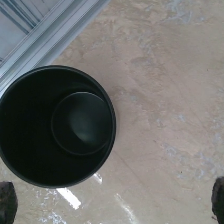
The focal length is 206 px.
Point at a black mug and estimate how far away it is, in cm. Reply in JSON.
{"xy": [57, 126], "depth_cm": 22.8}
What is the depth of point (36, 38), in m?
0.280
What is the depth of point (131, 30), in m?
0.225
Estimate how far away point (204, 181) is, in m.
0.220
